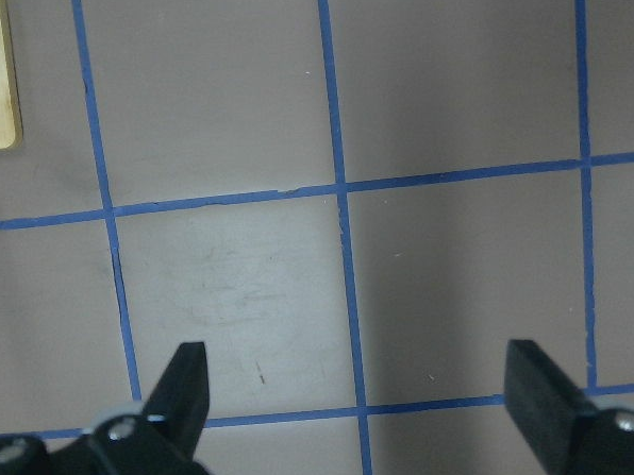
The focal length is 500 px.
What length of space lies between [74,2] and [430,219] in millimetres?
410

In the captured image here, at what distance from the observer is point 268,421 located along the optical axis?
54.1cm

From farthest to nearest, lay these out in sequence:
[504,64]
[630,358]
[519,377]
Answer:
1. [630,358]
2. [504,64]
3. [519,377]

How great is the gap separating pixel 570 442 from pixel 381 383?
1.433 feet

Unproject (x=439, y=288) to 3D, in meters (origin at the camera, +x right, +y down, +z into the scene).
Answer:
(0.126, 0.052, 0.510)

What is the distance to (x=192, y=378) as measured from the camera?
12.9 centimetres

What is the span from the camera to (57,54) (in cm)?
49.1

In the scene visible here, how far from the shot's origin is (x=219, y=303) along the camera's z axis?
523 millimetres

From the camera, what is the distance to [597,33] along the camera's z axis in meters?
0.466

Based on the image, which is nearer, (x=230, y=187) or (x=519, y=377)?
(x=519, y=377)

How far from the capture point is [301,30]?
18.80 inches

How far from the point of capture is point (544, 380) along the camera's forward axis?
0.388 feet

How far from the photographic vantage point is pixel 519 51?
472 mm

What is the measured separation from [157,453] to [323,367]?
17.71 inches

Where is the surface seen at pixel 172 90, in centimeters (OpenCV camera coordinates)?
(-14.3, -14.6, 49.2)

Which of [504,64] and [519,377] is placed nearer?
[519,377]

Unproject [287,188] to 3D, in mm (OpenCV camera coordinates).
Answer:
(-29, -49, 502)

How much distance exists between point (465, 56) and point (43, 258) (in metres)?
0.476

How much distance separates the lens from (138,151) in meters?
0.503

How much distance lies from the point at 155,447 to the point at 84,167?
0.475 meters

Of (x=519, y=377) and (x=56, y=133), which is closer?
(x=519, y=377)

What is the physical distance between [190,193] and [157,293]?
11.2 cm

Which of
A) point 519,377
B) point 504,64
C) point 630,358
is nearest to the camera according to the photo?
point 519,377
